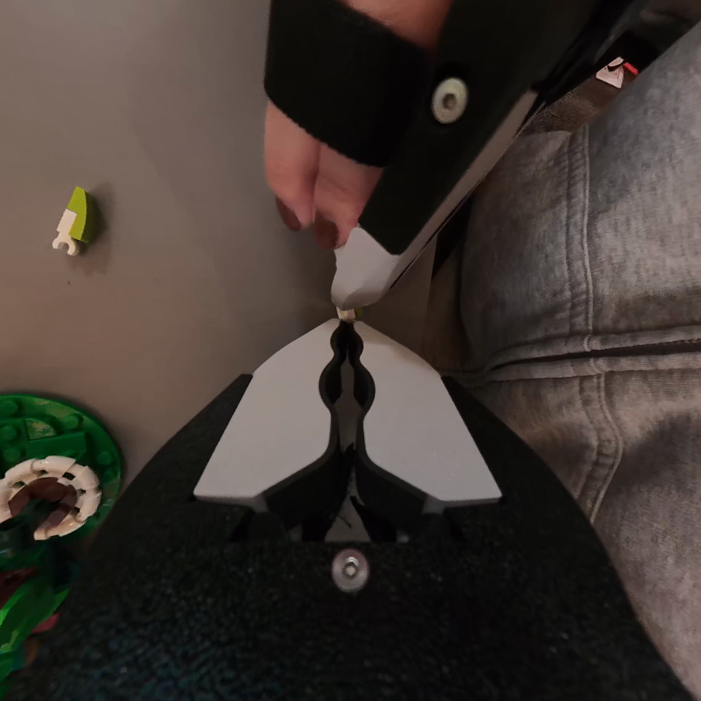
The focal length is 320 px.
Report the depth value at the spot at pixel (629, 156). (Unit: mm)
135 millimeters.

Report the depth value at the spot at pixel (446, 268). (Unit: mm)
254 millimeters.

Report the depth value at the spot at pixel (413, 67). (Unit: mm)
52 millimeters.

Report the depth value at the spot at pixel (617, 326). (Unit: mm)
128 millimeters.

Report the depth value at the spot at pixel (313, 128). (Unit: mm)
66 millimeters.

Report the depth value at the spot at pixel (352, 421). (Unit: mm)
160 millimeters.

